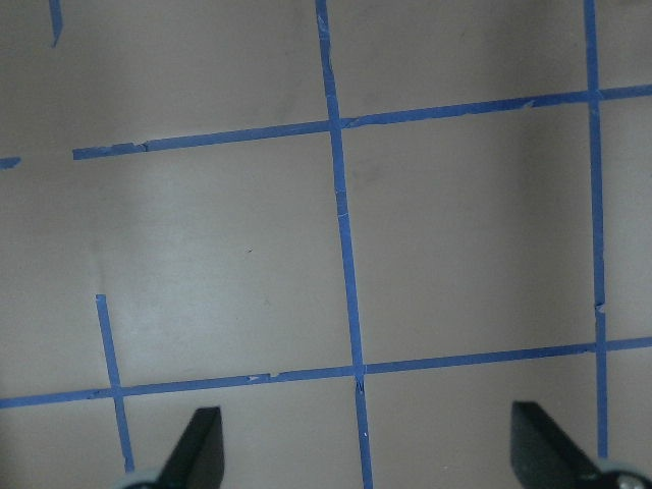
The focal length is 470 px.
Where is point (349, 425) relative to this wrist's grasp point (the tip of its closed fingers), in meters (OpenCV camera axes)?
(0.010, 0.126, 0.320)

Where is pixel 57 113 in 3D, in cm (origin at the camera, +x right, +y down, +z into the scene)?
(-25.4, -12.3, 44.4)

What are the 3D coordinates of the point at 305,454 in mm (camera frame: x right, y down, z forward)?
(-24, 216, 486)

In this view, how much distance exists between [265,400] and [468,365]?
206 mm

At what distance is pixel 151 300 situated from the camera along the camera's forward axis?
0.466 m

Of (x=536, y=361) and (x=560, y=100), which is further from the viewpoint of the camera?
(x=536, y=361)

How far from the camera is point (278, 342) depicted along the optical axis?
47.0 cm

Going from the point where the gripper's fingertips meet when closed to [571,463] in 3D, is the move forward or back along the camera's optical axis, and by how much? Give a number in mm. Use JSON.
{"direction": "back", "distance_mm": 50}

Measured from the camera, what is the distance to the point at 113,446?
19.26 inches

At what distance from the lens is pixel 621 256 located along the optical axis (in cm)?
45.1

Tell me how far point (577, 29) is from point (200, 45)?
0.341 metres

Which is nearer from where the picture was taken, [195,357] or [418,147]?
[418,147]

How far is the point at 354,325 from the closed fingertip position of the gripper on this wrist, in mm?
307

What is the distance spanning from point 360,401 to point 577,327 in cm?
22.5

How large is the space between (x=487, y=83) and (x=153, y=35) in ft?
1.012

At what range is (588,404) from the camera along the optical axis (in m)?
0.472

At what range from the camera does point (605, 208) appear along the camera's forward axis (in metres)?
0.446

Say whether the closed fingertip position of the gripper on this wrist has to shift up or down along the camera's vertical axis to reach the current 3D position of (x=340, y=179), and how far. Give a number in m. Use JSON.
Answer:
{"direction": "up", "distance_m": 0.119}

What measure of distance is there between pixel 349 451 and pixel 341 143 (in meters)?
0.310

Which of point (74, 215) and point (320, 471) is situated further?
point (320, 471)

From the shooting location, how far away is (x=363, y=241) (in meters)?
0.455

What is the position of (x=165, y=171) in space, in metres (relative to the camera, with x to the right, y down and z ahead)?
(-0.154, -0.069, 0.449)

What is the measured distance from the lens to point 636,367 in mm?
466

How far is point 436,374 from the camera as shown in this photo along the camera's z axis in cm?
47.1

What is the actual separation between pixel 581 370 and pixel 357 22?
0.397 meters
